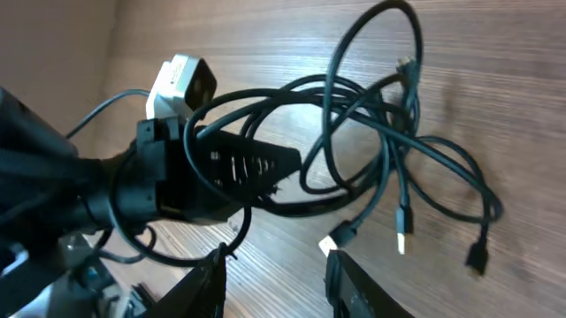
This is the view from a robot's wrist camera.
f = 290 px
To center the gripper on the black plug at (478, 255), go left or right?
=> Right.
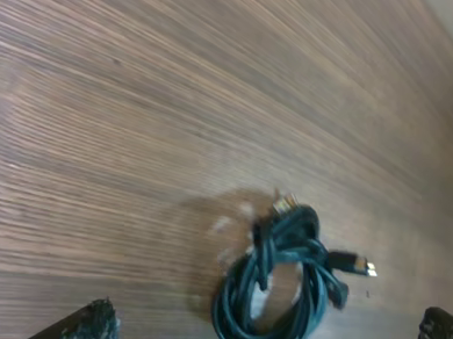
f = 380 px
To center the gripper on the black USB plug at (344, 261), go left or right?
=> Right.
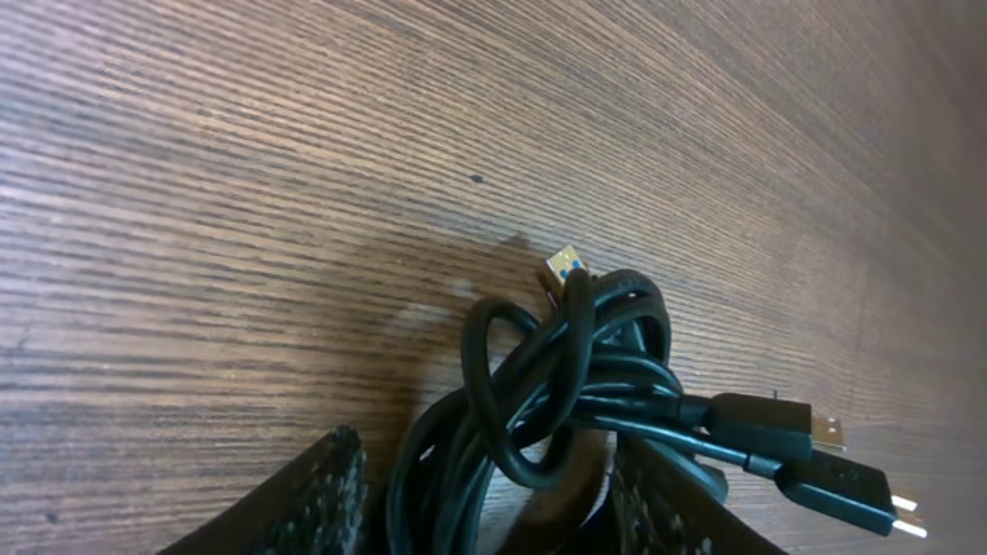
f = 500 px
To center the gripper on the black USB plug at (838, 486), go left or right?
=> Right.
